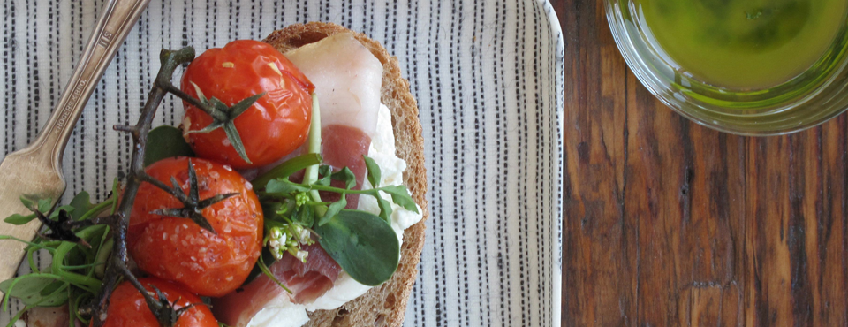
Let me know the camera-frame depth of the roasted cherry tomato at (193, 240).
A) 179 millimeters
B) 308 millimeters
A)
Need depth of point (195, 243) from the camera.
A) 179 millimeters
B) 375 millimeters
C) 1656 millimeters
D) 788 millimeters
A)
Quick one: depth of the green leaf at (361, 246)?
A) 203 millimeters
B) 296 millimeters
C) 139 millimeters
A)
